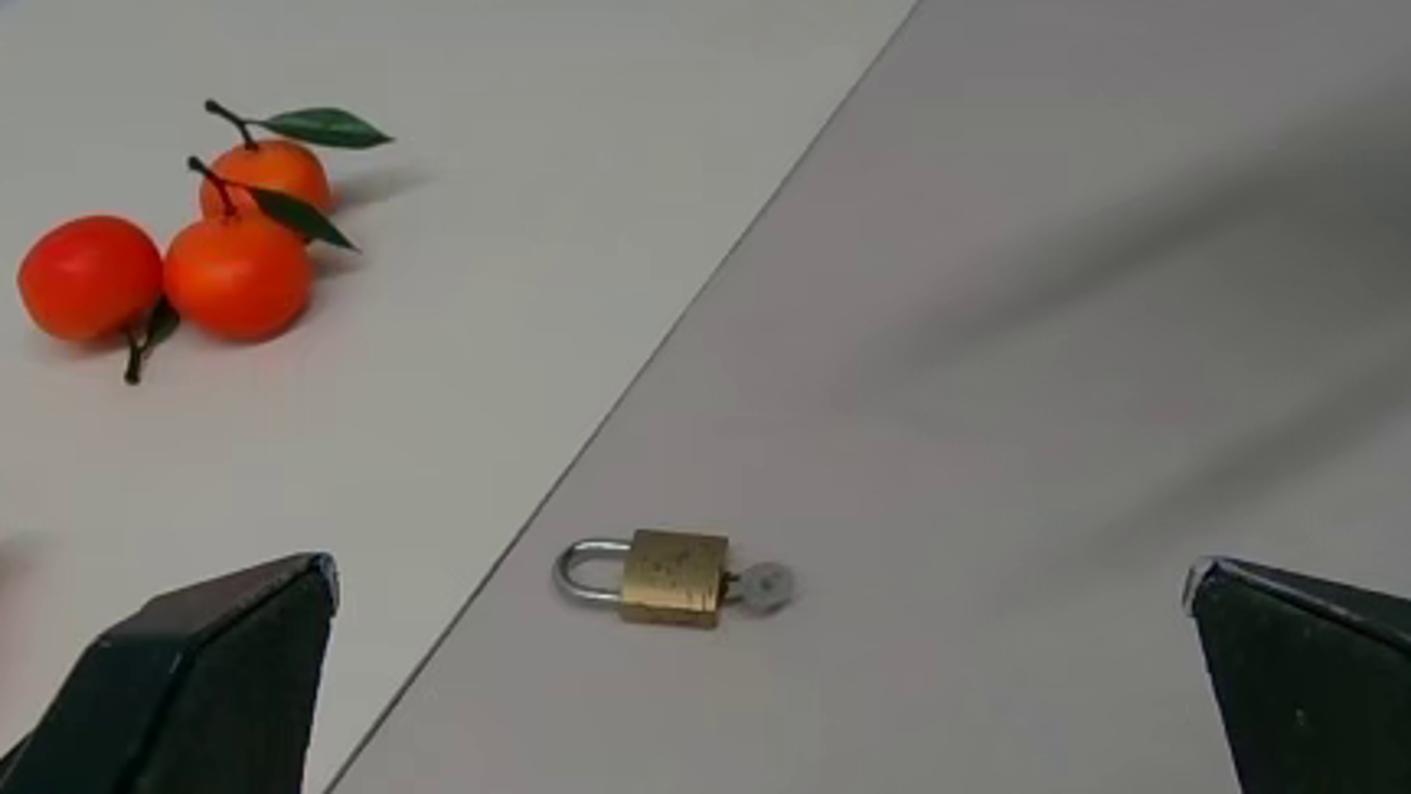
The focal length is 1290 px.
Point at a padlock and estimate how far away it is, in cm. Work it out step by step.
Pixel: (674, 573)
Edge pixels: (556, 570), (790, 586)
Apparent size = sqrt((790 - 556)^2 + (586 - 570)^2) = 235 px
True size ≈ 5.7 cm
Depth = focal length * true size / apparent size = 1290 * 5.7 / 235 = 31.3 cm
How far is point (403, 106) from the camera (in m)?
0.486
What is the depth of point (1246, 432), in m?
0.325
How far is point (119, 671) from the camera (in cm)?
7.4
